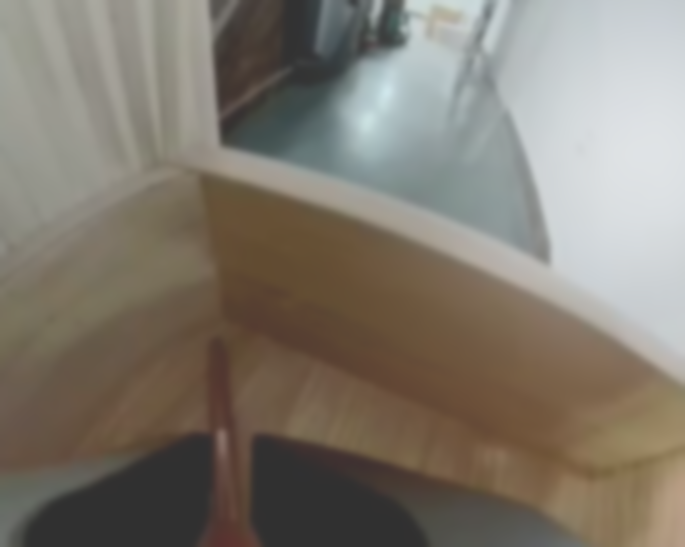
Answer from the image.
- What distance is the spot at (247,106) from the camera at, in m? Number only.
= 1.3
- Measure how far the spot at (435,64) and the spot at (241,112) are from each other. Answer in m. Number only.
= 2.4
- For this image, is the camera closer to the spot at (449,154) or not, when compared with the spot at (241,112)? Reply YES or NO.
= NO.
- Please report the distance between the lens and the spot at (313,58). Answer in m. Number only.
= 1.6
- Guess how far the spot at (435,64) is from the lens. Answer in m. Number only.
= 2.8
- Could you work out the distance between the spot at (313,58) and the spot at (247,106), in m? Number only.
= 0.6
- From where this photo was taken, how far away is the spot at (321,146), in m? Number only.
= 1.4
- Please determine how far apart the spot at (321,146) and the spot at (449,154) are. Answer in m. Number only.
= 0.7
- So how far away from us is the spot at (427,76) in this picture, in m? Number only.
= 2.4
